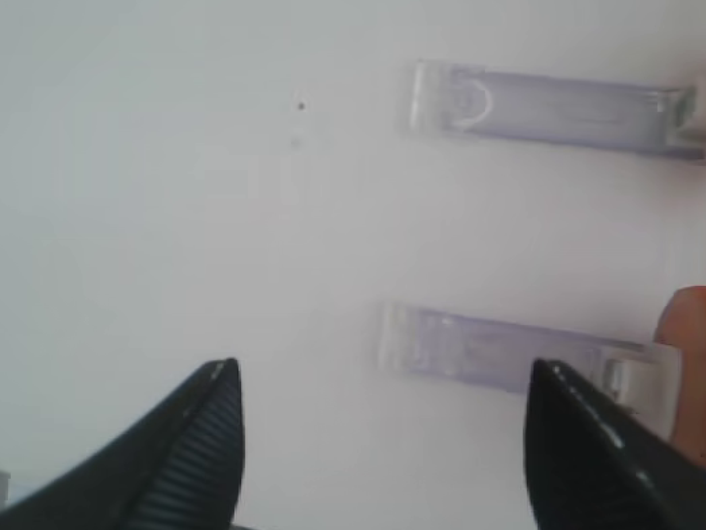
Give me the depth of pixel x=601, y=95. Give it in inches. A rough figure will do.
13 inches.
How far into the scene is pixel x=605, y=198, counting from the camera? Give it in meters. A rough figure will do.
0.33 meters.
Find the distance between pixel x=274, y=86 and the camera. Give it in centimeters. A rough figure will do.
36 centimeters.
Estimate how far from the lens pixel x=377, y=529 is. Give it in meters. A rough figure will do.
0.34 meters.
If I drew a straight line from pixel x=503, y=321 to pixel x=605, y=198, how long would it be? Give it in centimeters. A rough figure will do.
8 centimeters.
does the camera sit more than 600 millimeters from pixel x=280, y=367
Nope.
